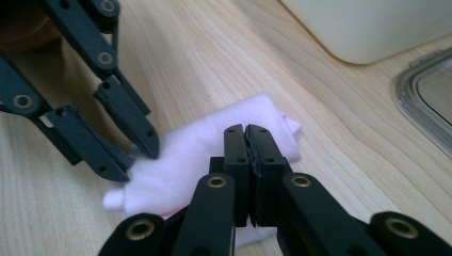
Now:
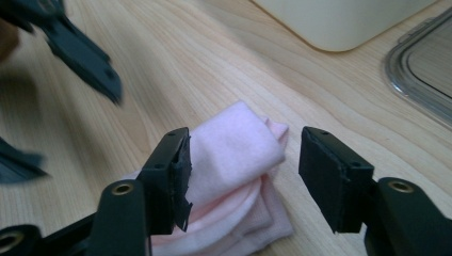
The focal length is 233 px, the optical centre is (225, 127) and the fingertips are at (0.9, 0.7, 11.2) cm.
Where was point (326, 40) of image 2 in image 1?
[345, 50]
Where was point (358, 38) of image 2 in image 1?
[374, 56]
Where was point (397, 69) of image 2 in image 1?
[406, 91]
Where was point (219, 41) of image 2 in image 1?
[239, 29]
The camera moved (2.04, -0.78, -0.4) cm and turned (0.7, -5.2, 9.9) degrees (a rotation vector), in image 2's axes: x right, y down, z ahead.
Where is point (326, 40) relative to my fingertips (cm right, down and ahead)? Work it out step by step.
Same point in image 1: (345, 50)
Lens distortion: small
Without the rotation = (345, 50) rotated by (-0.7, 5.2, -9.9) degrees = (357, 27)
Shift in x = 357 − 326 = 31 px
Pixels from centre = 357 − 225 = 132 px
Depth = (focal length × move right − pixels from centre × move ahead) / shift = (233 × 2.04 − 132 × (-0.4)) / 31 = (475.32 − (-52.8)) / 31 = 528.12 / 31 = 17.0 cm
Right of the camera ≈ 7.5 cm
Down from the camera ≈ -6.5 cm
Offset = (right, down, depth) − fingertips = (7.5, -6.5, 17.0) − (0.9, 0.7, 11.2) = (6.6, -7.2, 5.8) cm
If I closed now, would that point be between the fingertips? no
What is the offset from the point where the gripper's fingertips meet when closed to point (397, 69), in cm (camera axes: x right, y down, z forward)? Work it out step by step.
Same point in image 1: (406, 91)
Lens distortion: small
Without the rotation = (406, 91) rotated by (-0.7, 5.2, -9.9) degrees = (432, 56)
Shift in x = 432 − 397 = 35 px
Pixels from centre = 432 − 225 = 207 px
Depth = (focal length × move right − pixels from centre × move ahead) / shift = (233 × 2.04 − 207 × (-0.4)) / 35 = (475.32 − (-82.8)) / 35 = 558.12 / 35 = 15.9 cm
Right of the camera ≈ 11.9 cm
Down from the camera ≈ -4.0 cm
Offset = (right, down, depth) − fingertips = (11.9, -4.0, 15.9) − (0.9, 0.7, 11.2) = (11.0, -4.7, 4.7) cm
If I closed now, would that point be between the fingertips? no
